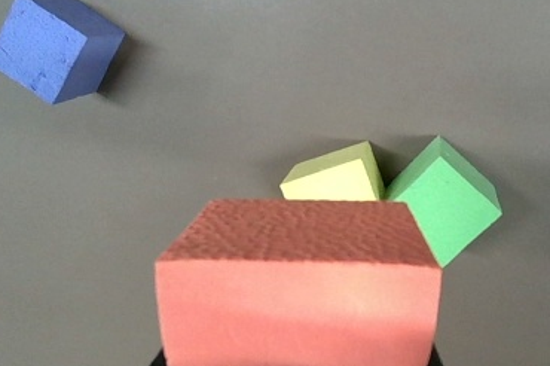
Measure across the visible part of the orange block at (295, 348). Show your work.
True span ≈ 5.6 cm
Edge pixels: (164, 348), (430, 348)
Apparent span = 430 − 164 = 266 px
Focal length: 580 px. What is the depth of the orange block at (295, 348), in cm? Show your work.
Depth = focal length × true span ÷ apparent span = 580 × 5.6 ÷ 266 = 12.2 cm
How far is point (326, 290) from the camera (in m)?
0.118
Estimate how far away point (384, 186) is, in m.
0.468
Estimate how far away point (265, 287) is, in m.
0.118
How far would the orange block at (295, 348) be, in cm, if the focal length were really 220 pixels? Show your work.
Depth = focal length × true span ÷ apparent span = 220 × 5.6 ÷ 266 = 4.6 cm
